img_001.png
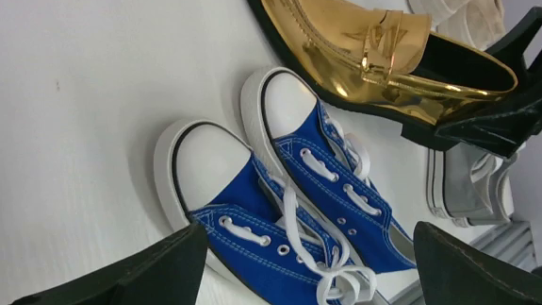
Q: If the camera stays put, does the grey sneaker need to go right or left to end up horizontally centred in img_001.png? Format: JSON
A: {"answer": "left"}
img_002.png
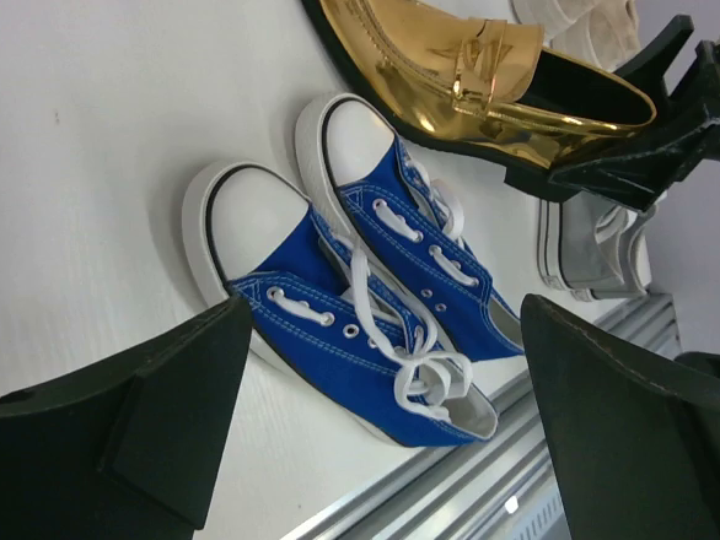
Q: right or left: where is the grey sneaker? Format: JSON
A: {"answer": "right"}
